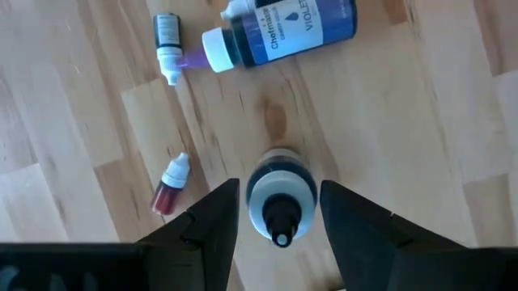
Do the jaws appear to the left of the red-capped bottle at 173,181?
No

To get to the purple-labelled bottle at 290,27 in this view, which way must the red-capped bottle at 173,181 slide, left or right?
right

do the fingertips undershoot the red-capped bottle at 173,181 when the gripper goes 0.11 metres forward?
No

Would a 0.04 metres advance of the gripper leave its fingertips short of the spot where they're even with the purple-labelled bottle at 290,27?
Yes

The red-capped bottle at 173,181 is the goal: which vertical direction on screen gets the purple-labelled bottle at 290,27 there?
down

